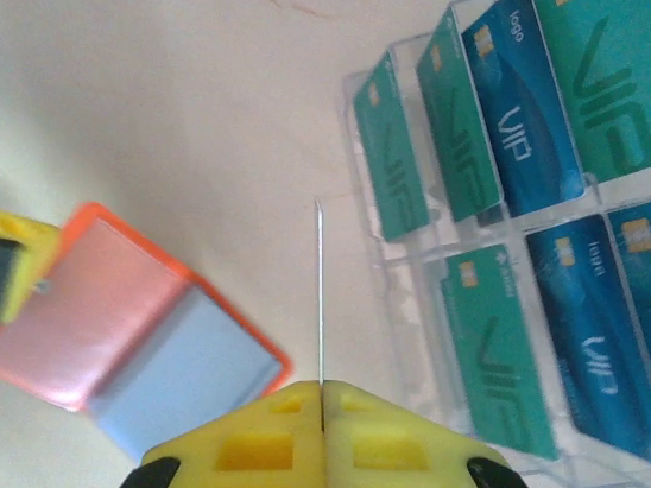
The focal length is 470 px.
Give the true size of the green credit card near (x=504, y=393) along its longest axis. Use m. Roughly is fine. 0.08 meters
